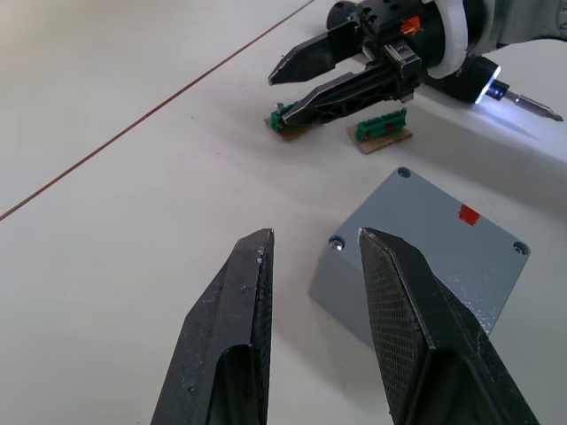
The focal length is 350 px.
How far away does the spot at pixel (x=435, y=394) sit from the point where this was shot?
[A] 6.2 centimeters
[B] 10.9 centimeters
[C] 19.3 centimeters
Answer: [A]
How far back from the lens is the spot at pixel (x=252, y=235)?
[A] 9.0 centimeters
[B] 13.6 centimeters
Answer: [A]
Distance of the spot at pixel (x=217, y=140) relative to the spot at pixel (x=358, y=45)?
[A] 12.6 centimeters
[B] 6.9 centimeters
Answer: [A]
